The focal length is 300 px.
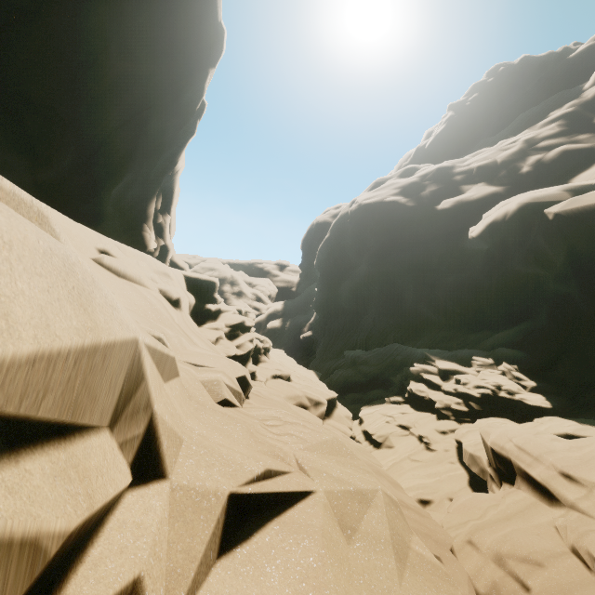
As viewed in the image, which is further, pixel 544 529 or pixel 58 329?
pixel 544 529

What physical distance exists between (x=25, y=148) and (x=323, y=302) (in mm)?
45373

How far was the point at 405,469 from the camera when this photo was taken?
13.9 metres

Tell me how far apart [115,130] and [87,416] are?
19.0 meters

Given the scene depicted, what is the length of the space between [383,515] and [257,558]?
1500 millimetres

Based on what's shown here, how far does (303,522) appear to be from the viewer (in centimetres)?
211

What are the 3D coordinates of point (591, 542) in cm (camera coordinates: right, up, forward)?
(657, -547, 664)

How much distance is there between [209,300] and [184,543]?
1051cm

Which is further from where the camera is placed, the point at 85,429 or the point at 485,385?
the point at 485,385

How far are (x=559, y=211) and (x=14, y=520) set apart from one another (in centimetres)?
2534

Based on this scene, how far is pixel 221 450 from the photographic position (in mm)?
2104

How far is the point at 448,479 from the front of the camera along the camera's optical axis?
41.2 ft

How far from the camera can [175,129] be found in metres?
18.4

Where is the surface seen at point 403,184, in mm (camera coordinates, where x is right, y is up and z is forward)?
(15531, 16481, 43406)

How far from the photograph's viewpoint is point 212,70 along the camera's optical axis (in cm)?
1720

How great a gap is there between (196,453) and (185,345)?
318cm

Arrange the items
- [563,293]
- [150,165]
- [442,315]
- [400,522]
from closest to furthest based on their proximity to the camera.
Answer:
[400,522]
[150,165]
[563,293]
[442,315]

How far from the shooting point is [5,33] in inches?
418

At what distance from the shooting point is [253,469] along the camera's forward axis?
83.0 inches

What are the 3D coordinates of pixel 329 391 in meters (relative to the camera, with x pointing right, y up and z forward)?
(1.39, -4.09, 12.89)

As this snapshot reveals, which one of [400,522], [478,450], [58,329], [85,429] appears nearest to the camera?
[58,329]

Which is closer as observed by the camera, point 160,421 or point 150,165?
point 160,421

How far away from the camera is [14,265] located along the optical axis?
68 centimetres
